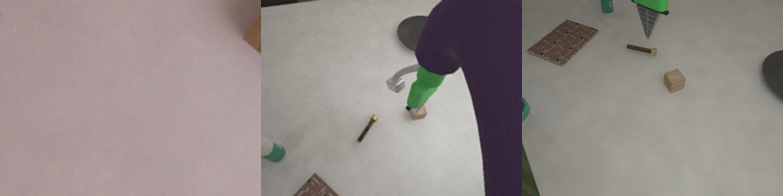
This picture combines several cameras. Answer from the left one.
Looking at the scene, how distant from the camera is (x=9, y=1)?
0.663 ft

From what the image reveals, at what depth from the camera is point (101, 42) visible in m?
0.210

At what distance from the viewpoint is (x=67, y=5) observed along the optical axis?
0.204 metres

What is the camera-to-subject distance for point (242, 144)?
0.231 metres

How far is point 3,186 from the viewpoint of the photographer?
0.772ft

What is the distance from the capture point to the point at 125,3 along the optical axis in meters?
0.204

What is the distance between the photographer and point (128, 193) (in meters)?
0.239

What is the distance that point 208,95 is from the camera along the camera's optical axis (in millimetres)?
221

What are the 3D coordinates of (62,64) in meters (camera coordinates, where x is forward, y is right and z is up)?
(0.213, -0.033, 0.016)

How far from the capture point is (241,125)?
227mm
